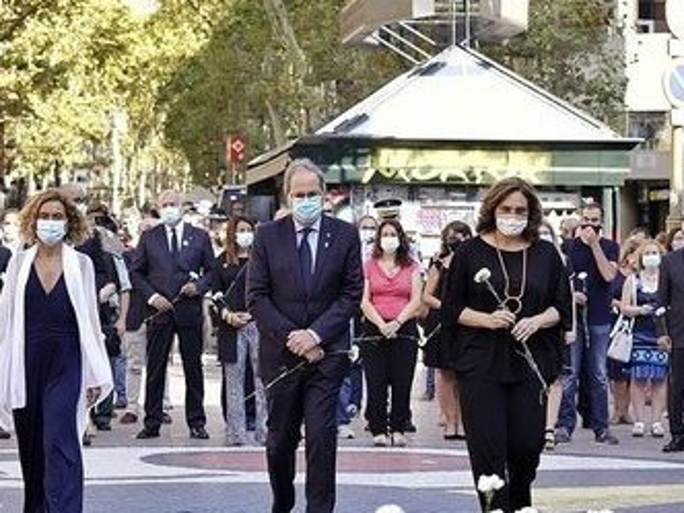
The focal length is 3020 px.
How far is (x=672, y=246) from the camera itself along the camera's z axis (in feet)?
85.0

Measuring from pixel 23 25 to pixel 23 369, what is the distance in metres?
52.2

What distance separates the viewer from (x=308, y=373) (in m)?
14.3

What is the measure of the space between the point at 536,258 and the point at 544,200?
18.9 metres

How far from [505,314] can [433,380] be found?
54.6 ft

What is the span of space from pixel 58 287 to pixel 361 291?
147cm

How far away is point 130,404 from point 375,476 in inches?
273

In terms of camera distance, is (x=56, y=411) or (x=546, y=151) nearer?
(x=56, y=411)

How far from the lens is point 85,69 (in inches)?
2854

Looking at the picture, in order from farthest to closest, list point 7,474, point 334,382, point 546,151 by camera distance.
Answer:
point 546,151
point 7,474
point 334,382

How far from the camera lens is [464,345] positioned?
13.8 m

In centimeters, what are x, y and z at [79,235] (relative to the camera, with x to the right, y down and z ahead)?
(-130, -10, 1496)

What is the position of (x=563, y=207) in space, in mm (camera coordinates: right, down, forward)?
(2400, -535, 32776)

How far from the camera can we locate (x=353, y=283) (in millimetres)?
14548

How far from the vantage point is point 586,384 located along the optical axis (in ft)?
81.4

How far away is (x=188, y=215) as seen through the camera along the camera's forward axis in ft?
86.3

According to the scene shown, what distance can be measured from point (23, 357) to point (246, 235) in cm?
1036

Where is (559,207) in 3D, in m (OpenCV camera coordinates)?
(2.36, -0.54, 32.78)

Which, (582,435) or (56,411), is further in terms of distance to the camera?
(582,435)

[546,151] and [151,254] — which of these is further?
[546,151]

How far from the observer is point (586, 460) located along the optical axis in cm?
2152

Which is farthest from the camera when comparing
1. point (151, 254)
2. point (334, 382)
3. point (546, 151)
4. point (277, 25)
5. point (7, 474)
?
point (277, 25)

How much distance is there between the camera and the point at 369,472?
20254 millimetres
